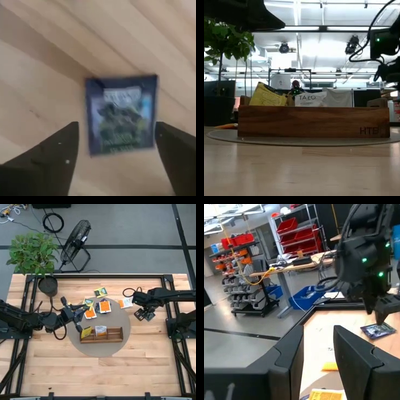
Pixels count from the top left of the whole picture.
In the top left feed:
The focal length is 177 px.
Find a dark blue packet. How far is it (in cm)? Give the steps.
Position in the image: (121, 115)
Opposite edges: (121, 77), (125, 152)
Apparent size = sqrt((125 - 121)^2 + (152 - 77)^2) = 75 px
Real size ≈ 7.2 cm
Depth = focal length * real size / apparent size = 177 * 7.2 / 75 = 17.0 cm
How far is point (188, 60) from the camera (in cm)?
16.0
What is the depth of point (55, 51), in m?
0.142
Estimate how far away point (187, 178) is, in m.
0.074
